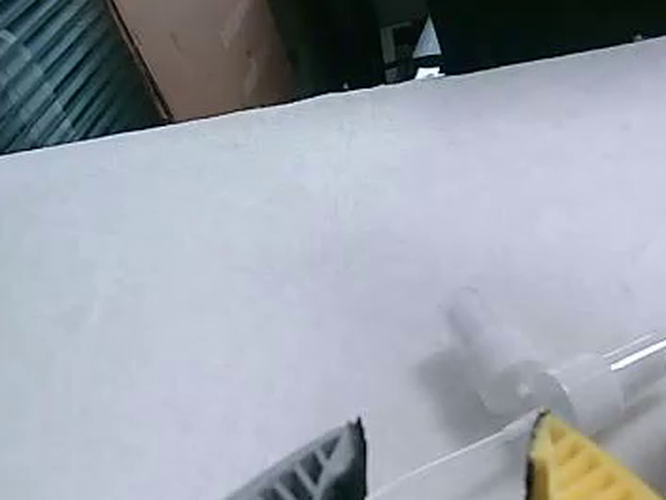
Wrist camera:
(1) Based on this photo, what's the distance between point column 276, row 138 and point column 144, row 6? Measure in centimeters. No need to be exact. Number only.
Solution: 79
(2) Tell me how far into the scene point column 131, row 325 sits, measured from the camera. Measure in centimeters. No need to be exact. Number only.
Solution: 38
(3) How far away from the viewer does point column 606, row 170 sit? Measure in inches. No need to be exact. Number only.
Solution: 14
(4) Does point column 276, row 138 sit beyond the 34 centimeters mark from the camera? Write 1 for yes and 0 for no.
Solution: 1
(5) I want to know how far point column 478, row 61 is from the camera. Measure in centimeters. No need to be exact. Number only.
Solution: 68
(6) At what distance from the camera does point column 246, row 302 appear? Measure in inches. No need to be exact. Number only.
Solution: 14
